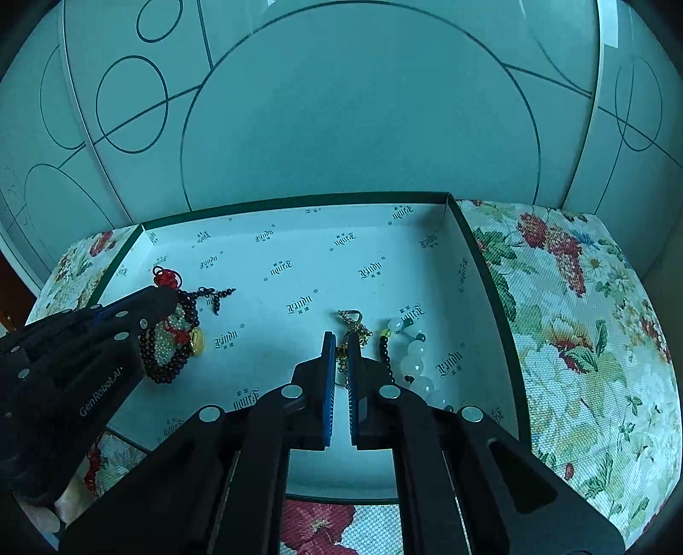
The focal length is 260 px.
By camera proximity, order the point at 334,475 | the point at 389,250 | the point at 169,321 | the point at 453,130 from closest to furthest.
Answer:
1. the point at 334,475
2. the point at 169,321
3. the point at 389,250
4. the point at 453,130

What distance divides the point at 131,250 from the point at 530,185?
508 millimetres

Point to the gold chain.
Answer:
(352,325)

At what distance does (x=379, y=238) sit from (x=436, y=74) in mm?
186

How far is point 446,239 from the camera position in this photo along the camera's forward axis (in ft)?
0.688

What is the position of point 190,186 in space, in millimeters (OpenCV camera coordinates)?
(-214, -126, 313)

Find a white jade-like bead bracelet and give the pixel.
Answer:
(416, 363)

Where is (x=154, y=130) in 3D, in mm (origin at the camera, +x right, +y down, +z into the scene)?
(-249, -192, 242)

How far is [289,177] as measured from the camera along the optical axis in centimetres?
30.3

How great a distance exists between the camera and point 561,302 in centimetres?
16.4

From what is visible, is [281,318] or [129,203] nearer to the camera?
[281,318]

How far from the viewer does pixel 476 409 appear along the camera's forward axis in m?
0.067

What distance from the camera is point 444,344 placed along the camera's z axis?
0.156 m

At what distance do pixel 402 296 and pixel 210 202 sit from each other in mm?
300

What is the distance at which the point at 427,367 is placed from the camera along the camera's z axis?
147 millimetres

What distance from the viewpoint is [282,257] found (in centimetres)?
22.1

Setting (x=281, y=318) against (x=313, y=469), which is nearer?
(x=313, y=469)

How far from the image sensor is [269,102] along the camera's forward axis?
0.231 meters

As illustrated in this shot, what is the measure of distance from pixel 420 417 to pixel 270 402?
4.6 cm
